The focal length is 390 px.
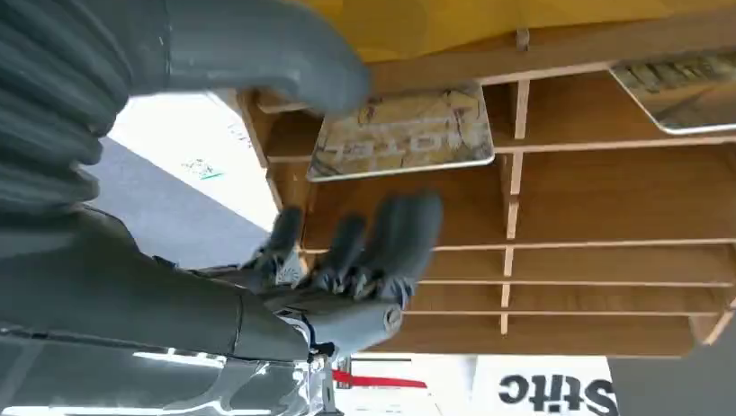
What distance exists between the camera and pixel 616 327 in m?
0.215

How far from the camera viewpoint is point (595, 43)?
12.6cm

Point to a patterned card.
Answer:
(401, 132)

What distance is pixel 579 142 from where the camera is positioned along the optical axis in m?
0.139

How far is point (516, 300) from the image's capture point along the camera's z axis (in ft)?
0.679

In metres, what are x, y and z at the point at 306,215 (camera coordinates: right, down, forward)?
(-0.032, 0.004, 0.203)

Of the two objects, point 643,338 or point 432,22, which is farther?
point 643,338

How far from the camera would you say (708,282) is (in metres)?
0.174

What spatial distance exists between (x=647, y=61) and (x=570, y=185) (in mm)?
72

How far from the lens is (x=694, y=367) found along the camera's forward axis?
0.299m

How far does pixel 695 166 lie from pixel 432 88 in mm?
134

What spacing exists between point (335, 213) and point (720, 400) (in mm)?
318

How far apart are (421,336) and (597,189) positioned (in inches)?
4.94

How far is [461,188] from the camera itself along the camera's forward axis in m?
0.196

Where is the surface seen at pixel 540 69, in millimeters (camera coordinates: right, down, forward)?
(55, -45, 126)

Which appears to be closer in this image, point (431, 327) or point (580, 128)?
point (580, 128)

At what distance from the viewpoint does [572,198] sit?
179 mm

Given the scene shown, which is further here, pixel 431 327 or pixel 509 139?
pixel 431 327
